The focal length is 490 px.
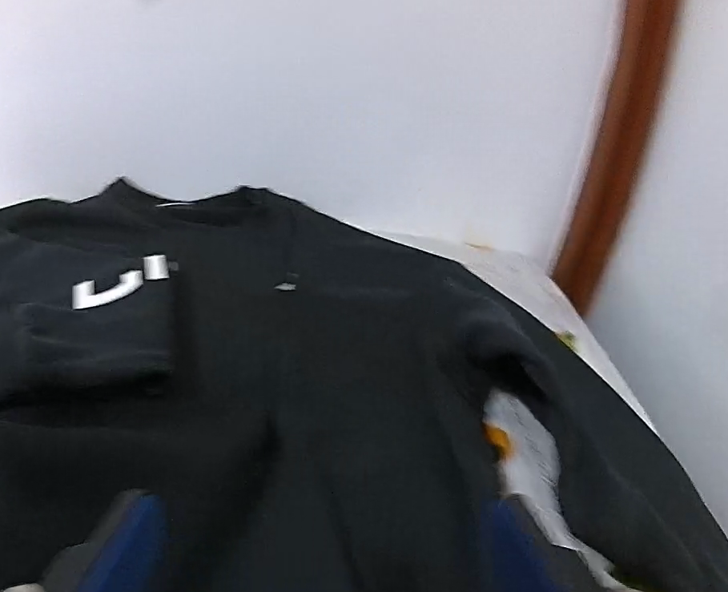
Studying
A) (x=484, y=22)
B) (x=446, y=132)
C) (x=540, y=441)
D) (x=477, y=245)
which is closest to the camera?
(x=540, y=441)

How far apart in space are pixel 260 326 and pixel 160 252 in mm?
150

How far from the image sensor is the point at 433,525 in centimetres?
24.2

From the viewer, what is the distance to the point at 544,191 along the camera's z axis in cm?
55.5

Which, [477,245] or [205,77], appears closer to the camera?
[205,77]

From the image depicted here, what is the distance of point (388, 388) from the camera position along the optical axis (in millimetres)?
328

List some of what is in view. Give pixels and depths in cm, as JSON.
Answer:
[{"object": "black sweatshirt", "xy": [315, 462], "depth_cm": 26.5}]

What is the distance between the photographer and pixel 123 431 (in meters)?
0.249

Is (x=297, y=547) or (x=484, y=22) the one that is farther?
(x=484, y=22)

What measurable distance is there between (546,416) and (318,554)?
19.5 centimetres

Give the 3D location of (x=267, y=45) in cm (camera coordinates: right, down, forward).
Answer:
(-9.0, -25.3, 44.0)

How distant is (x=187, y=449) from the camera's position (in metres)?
0.250

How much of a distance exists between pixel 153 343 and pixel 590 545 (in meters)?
0.311

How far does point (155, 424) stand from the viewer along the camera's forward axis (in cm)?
26.5

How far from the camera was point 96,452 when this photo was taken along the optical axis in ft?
0.769

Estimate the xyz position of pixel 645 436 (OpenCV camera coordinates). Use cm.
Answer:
(23.0, 10.4, 33.9)

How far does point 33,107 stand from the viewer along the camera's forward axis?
0.427m

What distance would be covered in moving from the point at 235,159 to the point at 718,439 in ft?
1.903
